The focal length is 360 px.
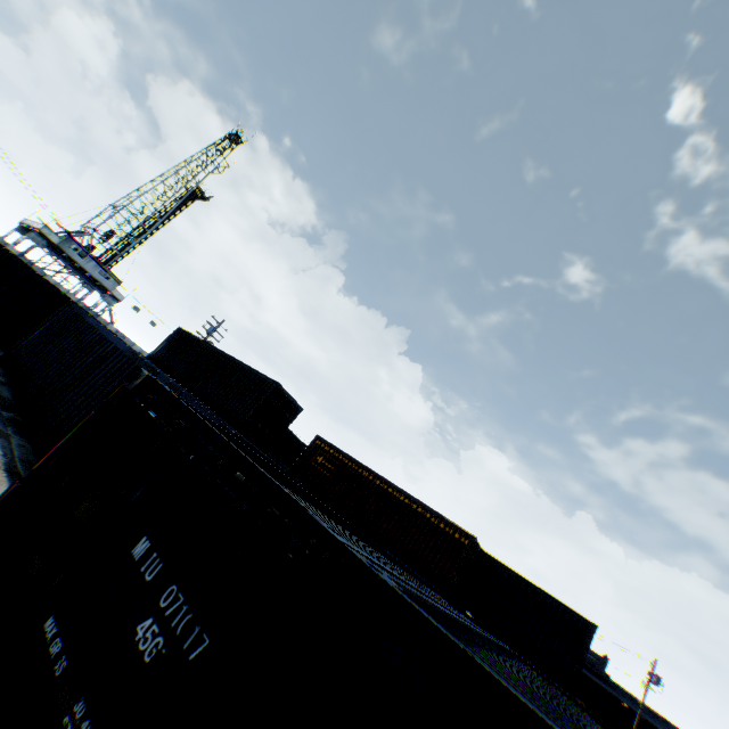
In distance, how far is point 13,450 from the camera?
25.1 feet

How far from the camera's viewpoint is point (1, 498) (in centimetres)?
278

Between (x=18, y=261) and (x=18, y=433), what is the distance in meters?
10.4

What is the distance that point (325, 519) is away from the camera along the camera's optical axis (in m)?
4.50

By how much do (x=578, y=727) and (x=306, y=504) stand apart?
11.3ft

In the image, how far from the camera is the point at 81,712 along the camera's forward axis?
166 cm

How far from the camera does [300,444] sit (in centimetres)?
3891

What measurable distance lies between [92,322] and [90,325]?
0.13 meters

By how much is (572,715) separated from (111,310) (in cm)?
6047

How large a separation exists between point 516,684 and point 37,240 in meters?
53.7

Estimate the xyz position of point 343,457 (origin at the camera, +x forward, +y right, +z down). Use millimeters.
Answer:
(23797, -1376, 6061)

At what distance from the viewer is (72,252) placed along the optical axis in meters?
40.5

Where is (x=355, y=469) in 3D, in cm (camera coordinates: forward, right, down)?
(2288, -54, 661)

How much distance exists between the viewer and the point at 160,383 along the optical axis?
3.09 m

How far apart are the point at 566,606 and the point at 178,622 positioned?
844 inches

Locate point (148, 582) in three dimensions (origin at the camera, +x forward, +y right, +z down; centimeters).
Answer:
(194, -115, 116)

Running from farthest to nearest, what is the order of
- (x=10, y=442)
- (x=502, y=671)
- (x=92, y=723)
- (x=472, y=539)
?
(x=472, y=539) → (x=10, y=442) → (x=502, y=671) → (x=92, y=723)

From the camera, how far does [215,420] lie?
270 inches

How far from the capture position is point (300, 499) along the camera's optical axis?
474cm

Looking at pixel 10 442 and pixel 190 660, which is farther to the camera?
pixel 10 442

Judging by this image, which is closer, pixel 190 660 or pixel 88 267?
pixel 190 660

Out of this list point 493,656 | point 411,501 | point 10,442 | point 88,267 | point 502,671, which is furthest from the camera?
point 88,267

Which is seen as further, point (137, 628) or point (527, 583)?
point (527, 583)
